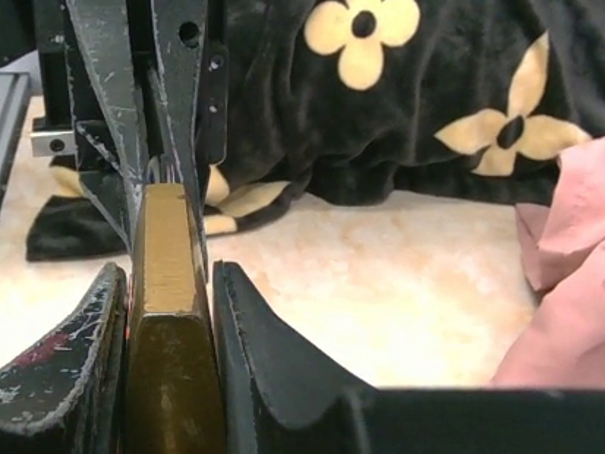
Find the depth of pixel (588,257). In millimetres, please.
From the viewpoint of this photo, pixel (588,257) is 463 mm away.

Find the depth of pixel (399,315). In millimetres, please.
From the viewpoint of this photo, pixel (399,315) is 562 mm away.

Find the depth of pixel (249,196). In millimetres, please.
From the viewpoint of this photo, pixel (249,196) is 616 mm away.

Find the depth of pixel (479,24). In millimetres, please.
From the viewpoint of this photo, pixel (479,24) is 600 mm away.

Find the depth of pixel (570,265). In millimetres, please.
From the viewpoint of this photo, pixel (570,265) is 492 mm away.

Find the depth of pixel (560,235). In millimetres, please.
From the viewpoint of this photo, pixel (560,235) is 488 mm away.

Is the separation between pixel (428,280) and the camera under 900 mm? (Y/N)
Y

